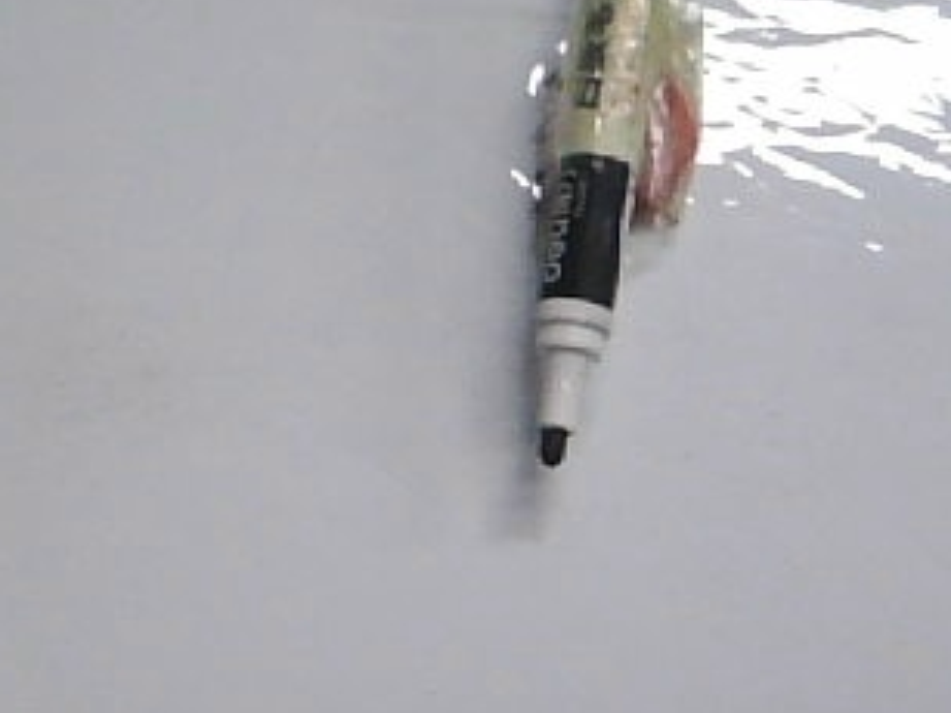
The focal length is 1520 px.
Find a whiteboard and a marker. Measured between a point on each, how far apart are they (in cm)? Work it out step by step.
Whiteboard: at (26, 206), depth ≈ 30.1 cm
Marker: at (611, 72), depth ≈ 28.3 cm
Offset in the image plane ≈ 11.6 cm
Depth offset = 30.1 − 28.3 = 1.8 cm
Distance = √(offset in the image plane² + depth offset²) = √(11.6² + 1.8²) = 11.7 cm
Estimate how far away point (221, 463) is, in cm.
29.0
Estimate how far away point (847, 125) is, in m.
0.310
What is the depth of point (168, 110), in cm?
30.7
